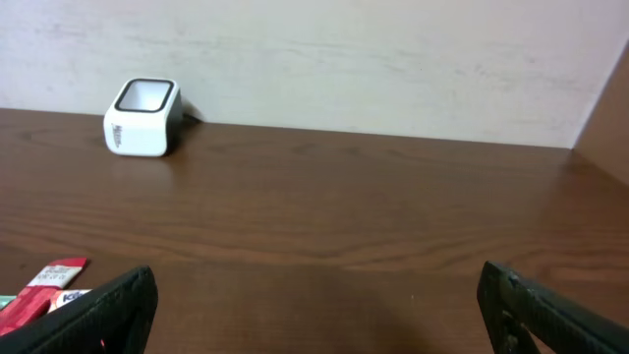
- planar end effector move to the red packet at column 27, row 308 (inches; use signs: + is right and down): (-8.8, 4.9)
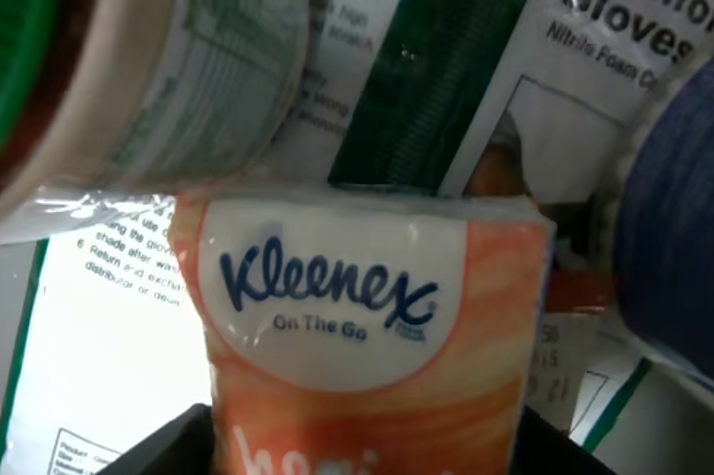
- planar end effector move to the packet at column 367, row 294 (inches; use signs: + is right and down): (0.1, -1.6)
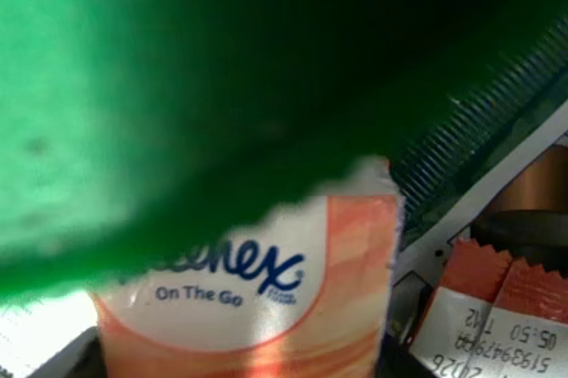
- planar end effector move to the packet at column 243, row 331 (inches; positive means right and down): (0.1, -0.7)
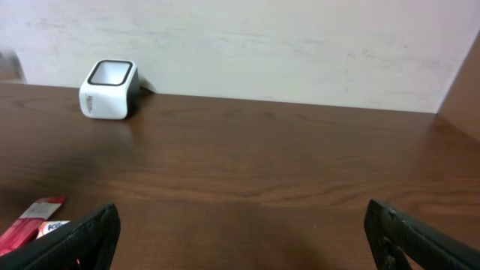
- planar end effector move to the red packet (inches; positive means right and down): (-8.8, 4.9)
